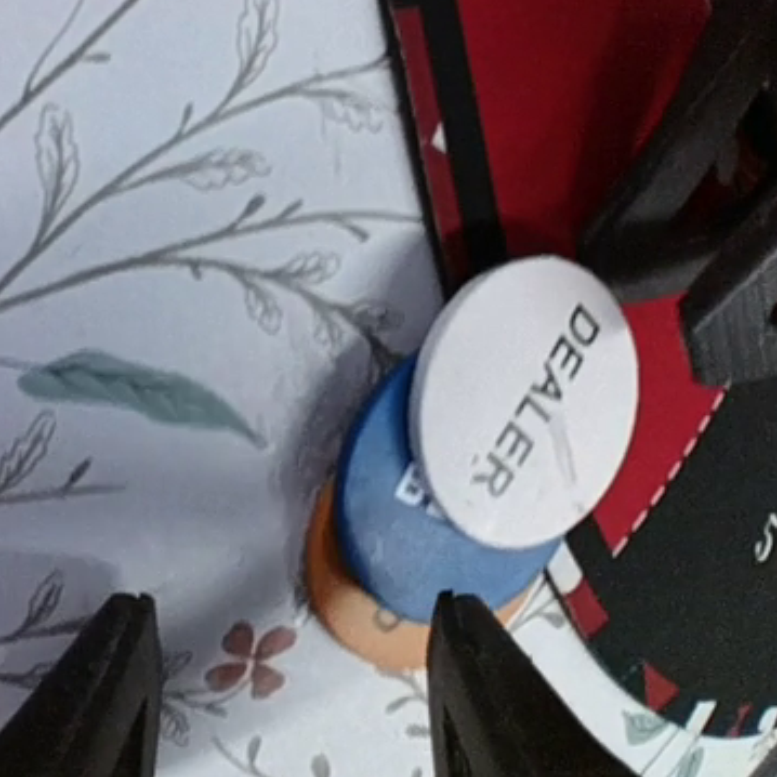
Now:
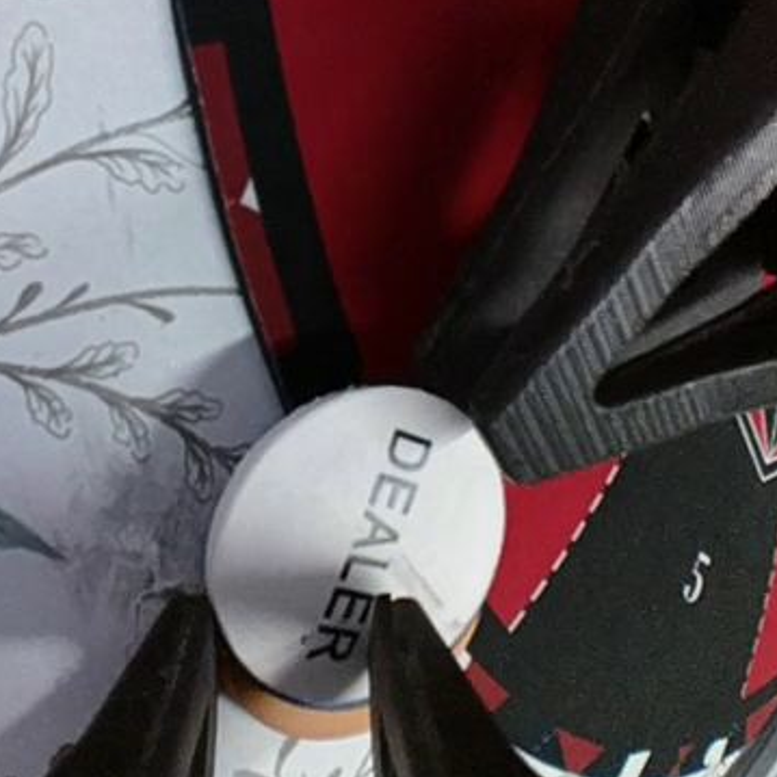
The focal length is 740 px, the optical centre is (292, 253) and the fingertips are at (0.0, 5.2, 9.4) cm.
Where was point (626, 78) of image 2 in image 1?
[754, 54]
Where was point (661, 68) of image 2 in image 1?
out of view
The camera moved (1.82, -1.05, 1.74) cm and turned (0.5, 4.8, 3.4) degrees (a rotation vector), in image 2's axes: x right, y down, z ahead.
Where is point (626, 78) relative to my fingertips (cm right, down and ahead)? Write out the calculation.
In image 1: (754, 54)
Lens distortion: too large to triangulate
Estimated depth: about 10.1 cm
Right of the camera: about 5.0 cm
Down from the camera: about -2.6 cm
From the fingertips = (right, down, depth) - fingertips = (5.0, -2.6, 10.1) - (0.0, 5.2, 9.4) = (5.0, -7.8, 0.7) cm
Is that point where the fingertips would close? no
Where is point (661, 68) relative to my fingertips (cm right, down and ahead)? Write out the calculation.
In image 1: out of view, so can't triangulate
Estimated depth: about 10.2 cm
Right of the camera: about 5.7 cm
Down from the camera: about -2.9 cm
From the fingertips = (right, down, depth) - fingertips = (5.7, -2.9, 10.2) - (0.0, 5.2, 9.4) = (5.7, -8.1, 0.8) cm
Is that point where the fingertips would close? no
